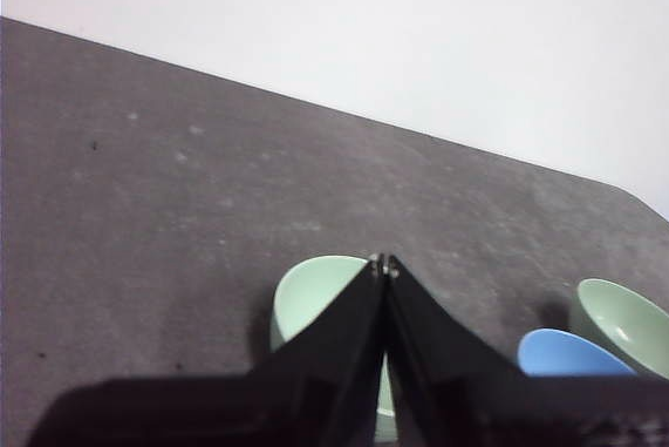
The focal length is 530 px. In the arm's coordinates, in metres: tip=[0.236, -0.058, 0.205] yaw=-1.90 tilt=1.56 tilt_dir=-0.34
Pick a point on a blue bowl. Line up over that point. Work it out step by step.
Blue bowl: at (547, 352)
Where the gripper would land: below the picture
Error right in the picture: about 0.212 m
Error up in the picture: about 0.235 m
Picture right, in the arm's axes = (cos(yaw), sin(yaw)) = (cos(-1.90), sin(-1.90)) = (-0.323, -0.946)
Picture up, in the arm's axes = (-sin(yaw), cos(yaw)) = (0.946, -0.323)
Move = error right * picture right + error up * picture up = 0.212 * (-0.323, -0.946) + 0.235 * (0.946, -0.323) = (0.154, -0.276) m
Goal = tip + move = (0.236, -0.058) + (0.154, -0.276) = (0.390, -0.334) m
Distance to move = sqrt(0.154^2 + (-0.276)^2) = 0.316 m
Lined up before the move (within 0.02 m)? 0.316 >= 0.02, so no
